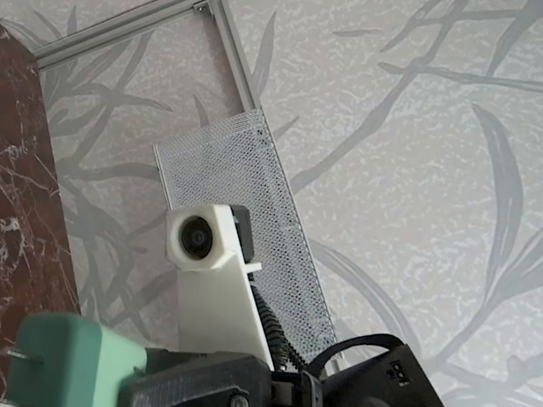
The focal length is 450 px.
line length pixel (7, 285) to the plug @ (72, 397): 0.464 m
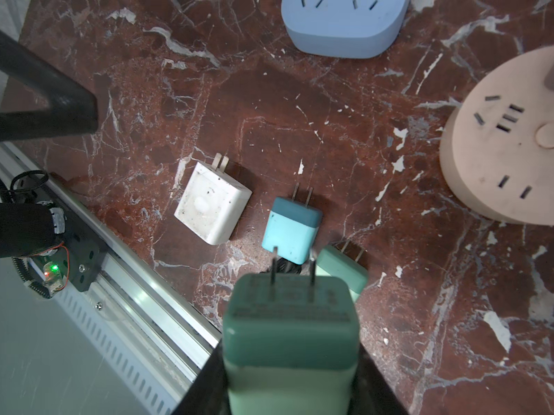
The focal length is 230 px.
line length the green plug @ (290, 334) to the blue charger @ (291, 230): 0.130 m
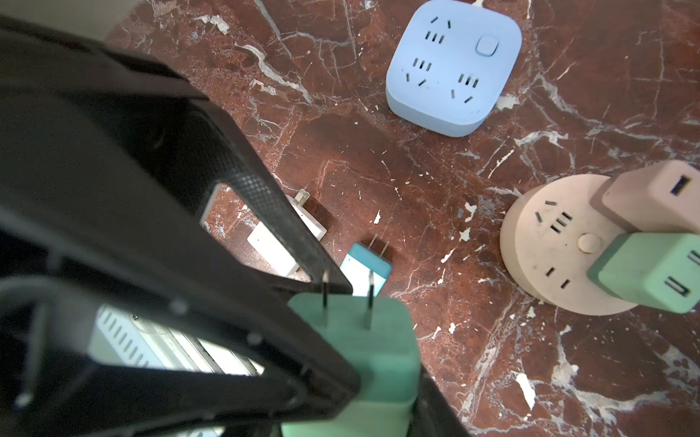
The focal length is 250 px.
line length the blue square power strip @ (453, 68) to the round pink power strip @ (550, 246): 0.160 m
